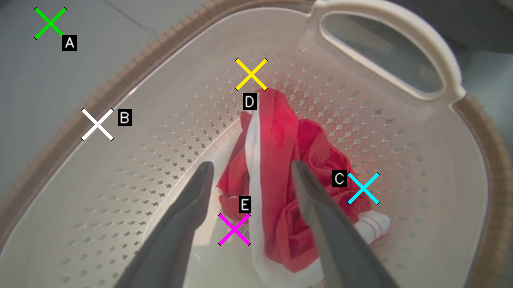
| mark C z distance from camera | 194 millimetres |
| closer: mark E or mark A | mark E |
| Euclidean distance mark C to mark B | 221 millimetres |
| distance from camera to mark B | 111 millimetres |
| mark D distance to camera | 187 millimetres |
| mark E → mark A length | 467 millimetres |
